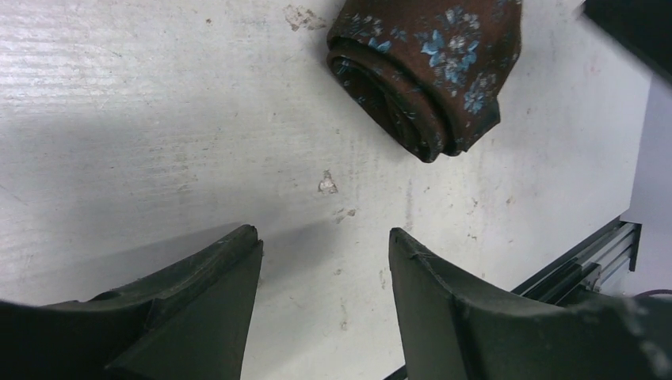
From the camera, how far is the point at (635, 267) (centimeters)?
Depth: 63.9cm.
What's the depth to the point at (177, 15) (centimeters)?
12.6cm.
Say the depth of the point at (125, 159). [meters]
Its depth is about 0.124m.
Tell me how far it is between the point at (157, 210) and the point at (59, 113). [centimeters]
Close to 4.5cm.
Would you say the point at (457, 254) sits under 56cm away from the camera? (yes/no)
yes
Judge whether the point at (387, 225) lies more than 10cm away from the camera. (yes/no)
yes
